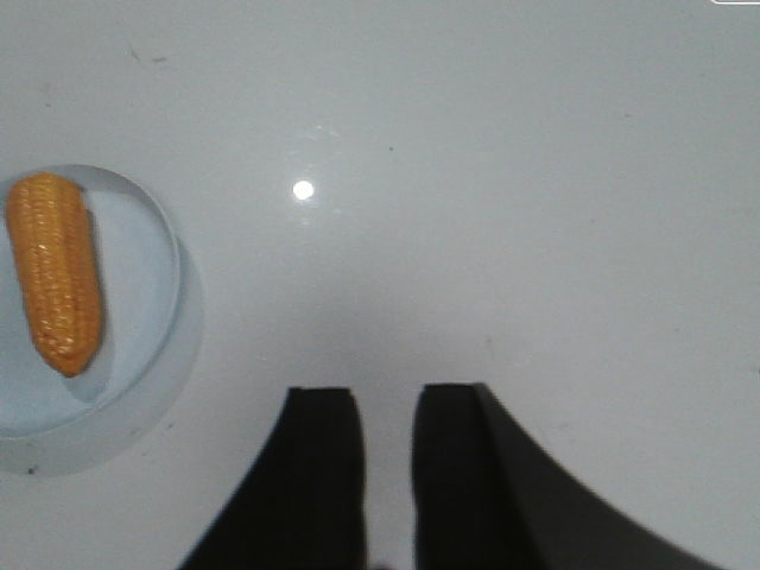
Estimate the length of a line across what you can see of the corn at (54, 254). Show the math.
Physical span ~ 13.4 cm
Edge pixels: (37, 173), (79, 372)
Apparent span = sqrt((79 - 37)**2 + (372 - 173)**2) = 203 px
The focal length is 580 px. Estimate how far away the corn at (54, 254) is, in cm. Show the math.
Depth = focal length * physical span / apparent span = 580 * 13.4 / 203 = 38.3 cm
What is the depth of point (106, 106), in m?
0.449
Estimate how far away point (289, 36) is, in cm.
45.8
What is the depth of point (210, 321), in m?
0.377
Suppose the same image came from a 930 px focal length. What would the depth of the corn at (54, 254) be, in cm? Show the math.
Depth = focal length * physical span / apparent span = 930 * 13.4 / 203 = 61.4 cm
